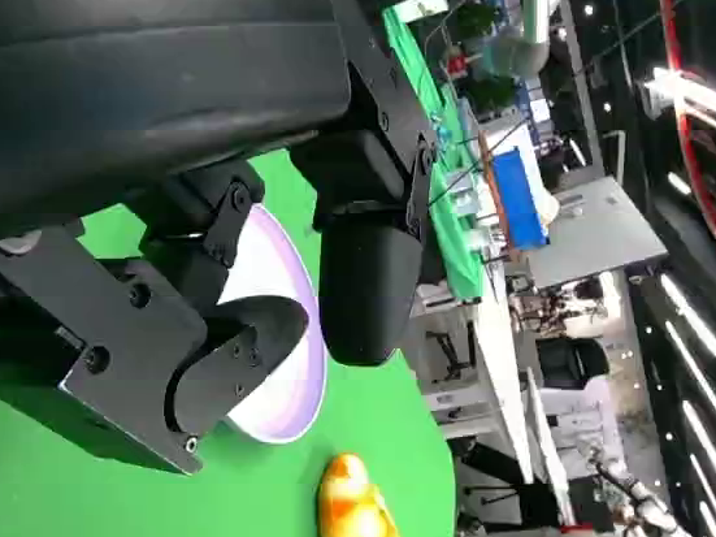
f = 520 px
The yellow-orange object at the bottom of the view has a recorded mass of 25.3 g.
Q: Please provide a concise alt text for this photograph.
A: A black robotic gripper is positioned above a pale pink dish and a yellow-orange object on a green surface, with a cluttered workspace behind.
Q: 8 in — is the plate at pixel x=278, y=386 closer than that to the camera?
A: No.
Q: Please tell me the depth of pixel x=451, y=195 as seen from the camera. Reply in plain English.
A: 43.3 in.
Q: Is it the case that pixel x=630, y=111 lies farther from the camera than pixel x=402, y=42?
A: Yes.
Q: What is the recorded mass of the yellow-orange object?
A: 25.3 g
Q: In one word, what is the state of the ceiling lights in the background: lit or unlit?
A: Lit
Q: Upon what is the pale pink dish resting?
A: The pale pink dish is resting on a bright green surface.
Q: Give me the depth of pixel x=130, y=532. Reply in plain English.
A: Estimated at 10.5 in.
